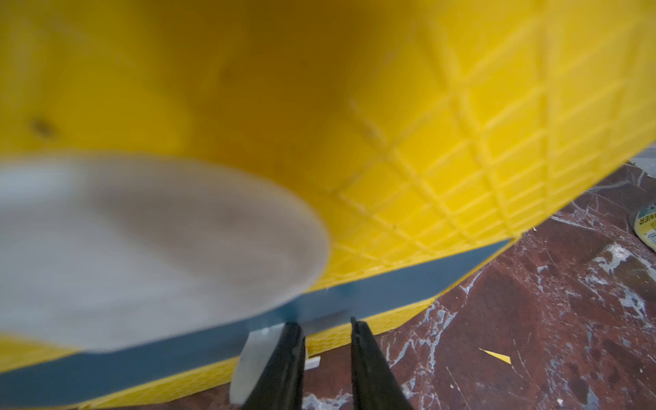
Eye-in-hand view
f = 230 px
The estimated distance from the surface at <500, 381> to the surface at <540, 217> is 17.5 cm.
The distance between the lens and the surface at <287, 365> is 7.0 cm.
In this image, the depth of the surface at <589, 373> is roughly 18.8 cm.
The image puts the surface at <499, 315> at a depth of 21.1 cm.
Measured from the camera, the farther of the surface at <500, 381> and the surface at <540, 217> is the surface at <500, 381>.
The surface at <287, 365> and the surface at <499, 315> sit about 22.6 cm from each other.
